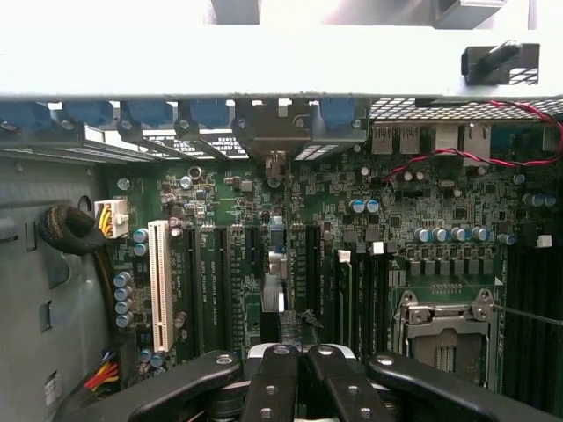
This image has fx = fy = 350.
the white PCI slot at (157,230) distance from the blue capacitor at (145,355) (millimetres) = 87
